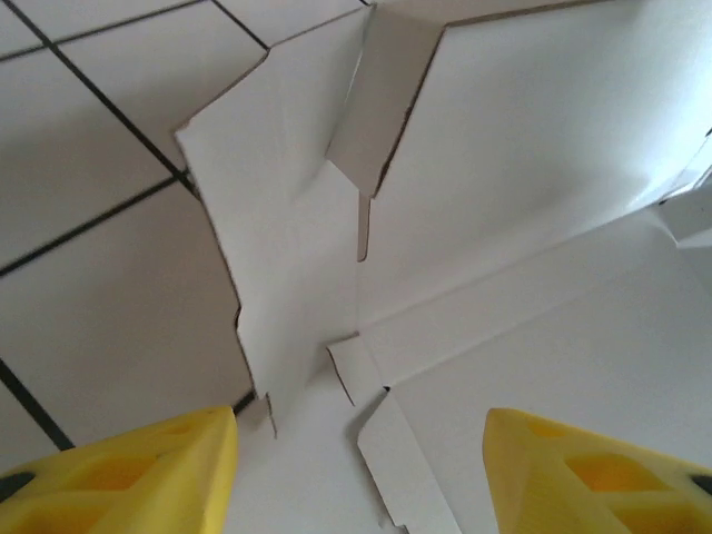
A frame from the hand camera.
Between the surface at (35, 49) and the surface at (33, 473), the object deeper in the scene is the surface at (35, 49).
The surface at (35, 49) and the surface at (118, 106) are 5.1 cm apart.
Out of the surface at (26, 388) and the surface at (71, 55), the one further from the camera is the surface at (71, 55).
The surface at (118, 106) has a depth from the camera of 21.7 cm.
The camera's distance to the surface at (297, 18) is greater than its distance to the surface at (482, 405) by 8.9 cm.
